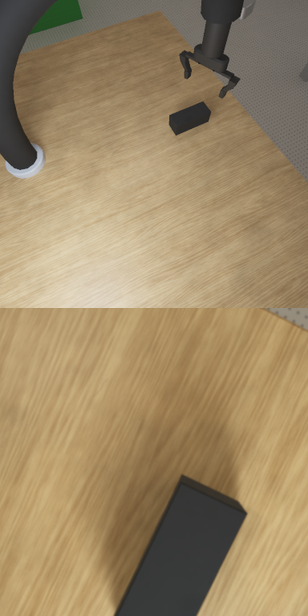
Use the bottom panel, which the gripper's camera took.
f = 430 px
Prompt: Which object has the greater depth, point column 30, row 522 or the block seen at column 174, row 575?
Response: point column 30, row 522

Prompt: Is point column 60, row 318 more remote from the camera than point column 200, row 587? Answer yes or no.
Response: yes

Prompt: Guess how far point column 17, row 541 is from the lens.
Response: 0.278 meters

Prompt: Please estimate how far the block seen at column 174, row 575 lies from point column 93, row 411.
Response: 0.110 meters

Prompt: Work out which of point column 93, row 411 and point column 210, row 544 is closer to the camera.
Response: point column 210, row 544

